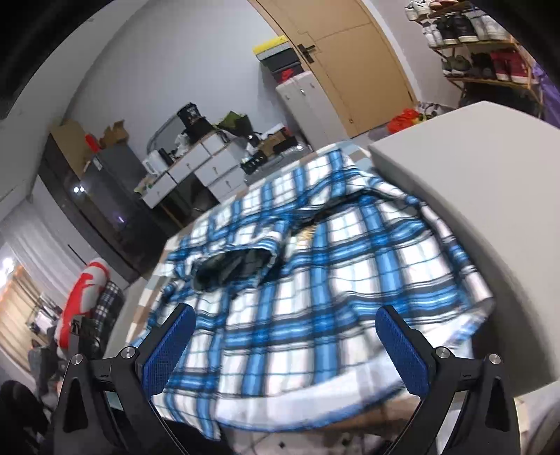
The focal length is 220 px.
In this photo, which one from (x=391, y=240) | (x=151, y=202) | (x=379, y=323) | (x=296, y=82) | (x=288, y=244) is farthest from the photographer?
(x=151, y=202)

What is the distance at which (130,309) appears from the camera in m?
0.45

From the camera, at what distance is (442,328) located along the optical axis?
0.12 metres

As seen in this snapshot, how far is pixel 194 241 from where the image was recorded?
1.512ft

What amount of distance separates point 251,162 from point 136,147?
1.40 meters

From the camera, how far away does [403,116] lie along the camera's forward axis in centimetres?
115.9

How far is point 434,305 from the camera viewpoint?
141 millimetres

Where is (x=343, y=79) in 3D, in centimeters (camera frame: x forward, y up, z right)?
(129.9, 128.2, 45.6)

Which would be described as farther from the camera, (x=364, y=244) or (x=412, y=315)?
(x=364, y=244)

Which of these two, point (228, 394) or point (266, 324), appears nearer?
point (228, 394)

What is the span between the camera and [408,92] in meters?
1.28

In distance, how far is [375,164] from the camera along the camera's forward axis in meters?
0.33

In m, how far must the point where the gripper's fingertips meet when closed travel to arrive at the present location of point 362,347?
0.08

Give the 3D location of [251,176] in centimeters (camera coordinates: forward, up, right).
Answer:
(125.3, 39.6, -20.2)

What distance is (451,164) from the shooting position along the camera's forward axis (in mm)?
182

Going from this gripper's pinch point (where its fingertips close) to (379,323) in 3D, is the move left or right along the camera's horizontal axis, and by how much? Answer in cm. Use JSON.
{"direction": "right", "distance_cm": 4.7}

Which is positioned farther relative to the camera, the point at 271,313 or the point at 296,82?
the point at 296,82

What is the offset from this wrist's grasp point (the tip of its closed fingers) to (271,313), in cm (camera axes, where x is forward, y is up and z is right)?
(10.3, -4.2, -1.7)

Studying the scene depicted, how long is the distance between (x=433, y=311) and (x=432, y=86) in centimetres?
177.5

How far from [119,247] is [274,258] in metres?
2.36

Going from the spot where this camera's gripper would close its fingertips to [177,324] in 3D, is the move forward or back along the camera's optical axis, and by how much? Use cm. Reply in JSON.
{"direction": "back", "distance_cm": 4.7}

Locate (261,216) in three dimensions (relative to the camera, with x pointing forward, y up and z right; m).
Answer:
(0.403, 0.049, -0.044)

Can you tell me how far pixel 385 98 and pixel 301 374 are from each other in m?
1.95

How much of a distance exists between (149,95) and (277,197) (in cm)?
194.7

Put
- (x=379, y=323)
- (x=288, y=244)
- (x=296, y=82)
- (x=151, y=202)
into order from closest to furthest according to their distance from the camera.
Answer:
1. (x=379, y=323)
2. (x=288, y=244)
3. (x=296, y=82)
4. (x=151, y=202)

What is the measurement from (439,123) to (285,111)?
154.6 cm

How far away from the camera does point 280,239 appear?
278 millimetres
